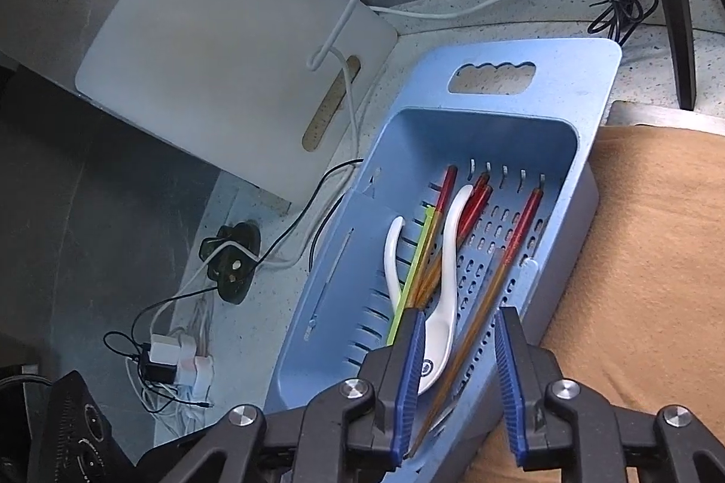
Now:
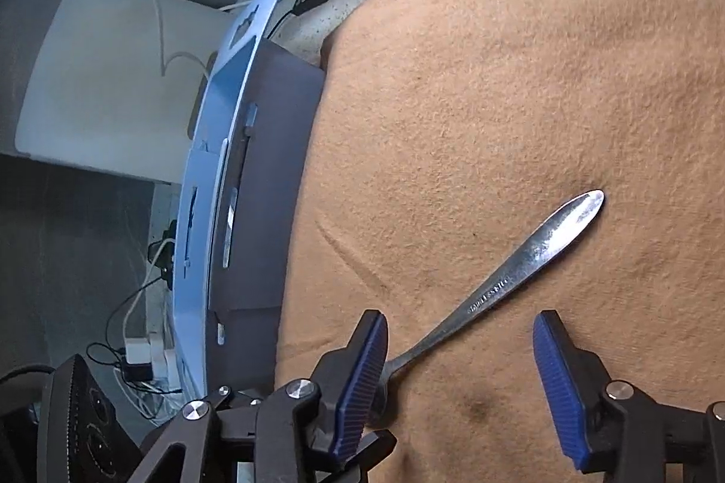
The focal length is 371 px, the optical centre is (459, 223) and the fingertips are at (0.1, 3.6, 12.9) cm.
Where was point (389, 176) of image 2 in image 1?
[714, 359]
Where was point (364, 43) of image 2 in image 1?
[688, 197]
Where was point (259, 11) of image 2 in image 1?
[536, 75]
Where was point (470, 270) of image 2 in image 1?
out of view
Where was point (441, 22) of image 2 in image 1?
out of view
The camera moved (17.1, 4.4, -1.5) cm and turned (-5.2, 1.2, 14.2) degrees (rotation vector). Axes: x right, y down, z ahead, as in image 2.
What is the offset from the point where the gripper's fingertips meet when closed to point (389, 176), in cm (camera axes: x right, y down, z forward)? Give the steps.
Same point in image 1: (714, 359)
Lens distortion: too large to triangulate
Depth ≈ 17.0 cm
Right of the camera = (x - centre x) * depth / focal length = (389 - 459) * 17.0 / 371 = -3.2 cm
Down from the camera = (y - centre y) * depth / focal length = (176 - 223) * 17.0 / 371 = -2.2 cm
Offset = (right, down, depth) - fingertips = (-3.2, -2.2, 17.0) - (0.1, 3.6, 12.9) = (-3.3, -5.8, 4.1) cm
Between the fingers? no
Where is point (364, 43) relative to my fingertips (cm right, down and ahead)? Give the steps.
Same point in image 1: (688, 197)
Lens distortion: too large to triangulate
Depth ≈ 19.5 cm
Right of the camera ≈ -5.6 cm
Down from the camera ≈ -10.6 cm
Offset = (right, down, depth) - fingertips = (-5.6, -10.6, 19.5) - (0.1, 3.6, 12.9) = (-5.7, -14.2, 6.6) cm
Between the fingers? no
